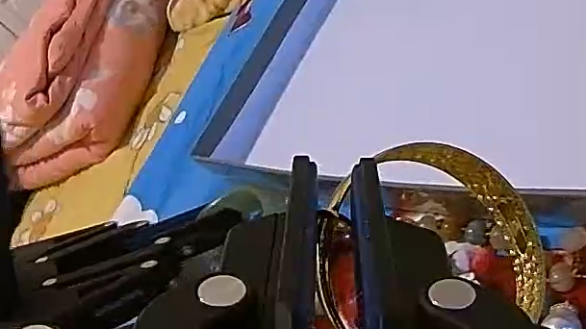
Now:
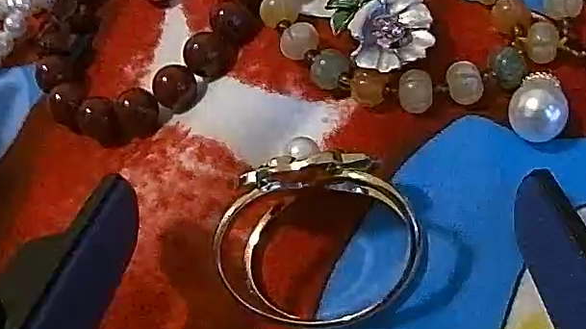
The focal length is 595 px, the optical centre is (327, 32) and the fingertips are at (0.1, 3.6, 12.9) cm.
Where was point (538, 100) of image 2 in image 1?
[556, 325]
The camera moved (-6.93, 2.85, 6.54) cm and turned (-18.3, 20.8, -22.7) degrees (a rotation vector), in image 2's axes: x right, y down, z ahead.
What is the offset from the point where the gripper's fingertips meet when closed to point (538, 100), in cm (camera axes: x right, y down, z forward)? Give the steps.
Match in image 1: (556, 325)
Lens distortion: significant, but it mostly cancels in the depth
Without the rotation = (556, 325) rotated by (18.3, -20.8, 22.7) degrees = (246, 126)
Parallax in x = 246 − 538 = -292 px
Pixels from centre = 246 − 327 = -81 px
Depth = (focal length × move right − pixels from centre × move ahead) ÷ parallax = (595 × (-6.93) − (-81) × 6.54) ÷ (-292) = (-4123.35 − (-529.74)) ÷ (-292) = -3593.61 ÷ (-292) = 12.3 cm
Right of the camera ≈ 4.6 cm
Down from the camera ≈ 1.5 cm
Offset = (right, down, depth) − fingertips = (4.6, 1.5, 12.3) − (0.1, 3.6, 12.9) = (4.5, -2.1, -0.6) cm
Between the fingers? no
